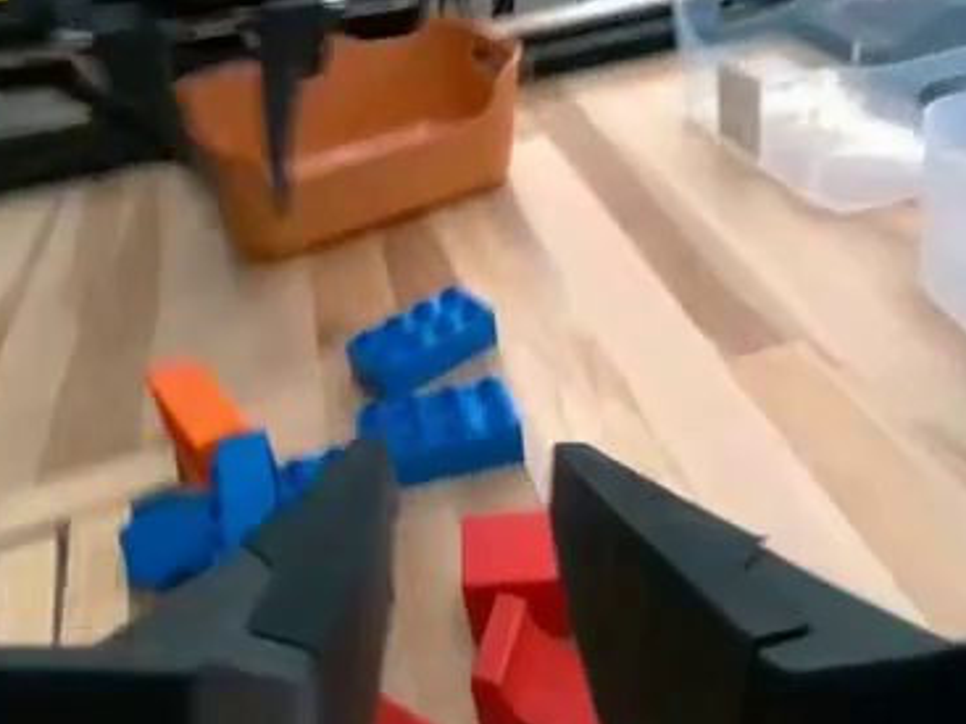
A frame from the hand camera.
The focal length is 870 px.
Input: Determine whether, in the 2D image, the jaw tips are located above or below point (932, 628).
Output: In the 2D image, the jaw tips are above point (932, 628).
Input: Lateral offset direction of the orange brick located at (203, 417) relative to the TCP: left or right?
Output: With the gripper as reference, the orange brick located at (203, 417) sits to the left.
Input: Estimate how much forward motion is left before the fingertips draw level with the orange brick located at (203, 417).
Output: The gripper's remaining advance to be level with the orange brick located at (203, 417) is 8.6in.
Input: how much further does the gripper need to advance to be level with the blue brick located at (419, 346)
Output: Moving straight along its axis, the tool tip reaches the level of the blue brick located at (419, 346) after 10.4in.
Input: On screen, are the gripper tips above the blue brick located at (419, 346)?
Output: No.
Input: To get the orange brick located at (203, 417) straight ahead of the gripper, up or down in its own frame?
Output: For pointing at the orange brick located at (203, 417), the required vertical shift in the gripper's frame is down.
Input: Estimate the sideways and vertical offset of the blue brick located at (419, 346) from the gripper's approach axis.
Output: The alignment correction needed for the blue brick located at (419, 346) in the end effector's frame is 0.2in left and 3.3in down.
